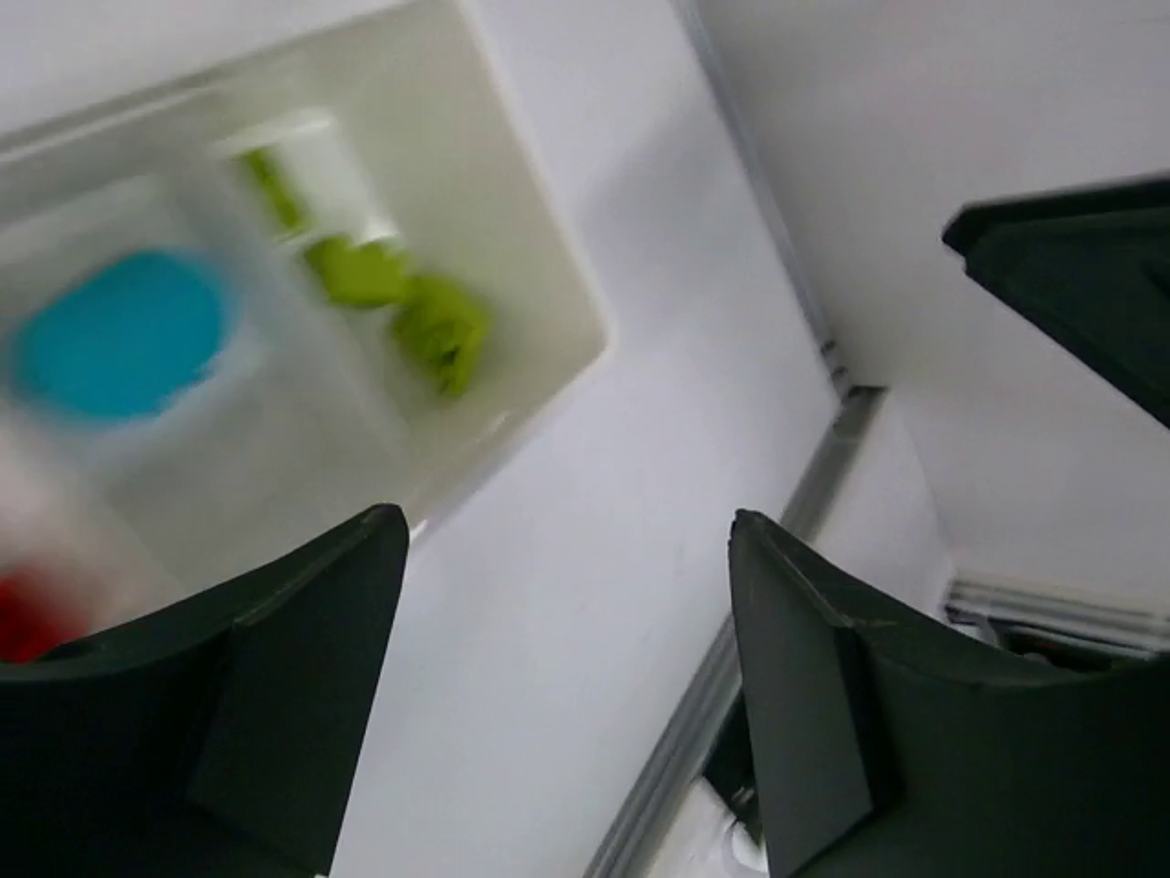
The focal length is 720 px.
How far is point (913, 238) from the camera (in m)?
0.537
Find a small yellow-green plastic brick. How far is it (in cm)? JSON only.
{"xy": [362, 275], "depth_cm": 27.2}
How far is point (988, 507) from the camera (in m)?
0.696
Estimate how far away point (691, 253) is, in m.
0.462
